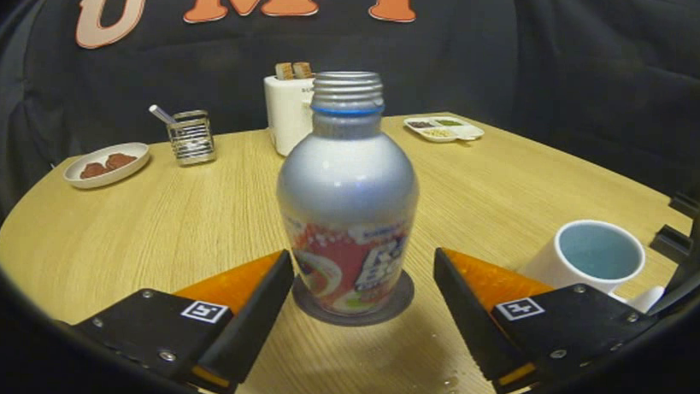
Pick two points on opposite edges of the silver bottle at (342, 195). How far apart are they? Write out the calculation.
Physical size ≈ 5.9 cm
Opposite edges: (281, 210), (416, 179)
Apparent size = √((416 - 281)² + (210 - 179)²) = 139 px
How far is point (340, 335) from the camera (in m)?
0.144
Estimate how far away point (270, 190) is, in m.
0.310
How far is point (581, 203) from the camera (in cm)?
26.9
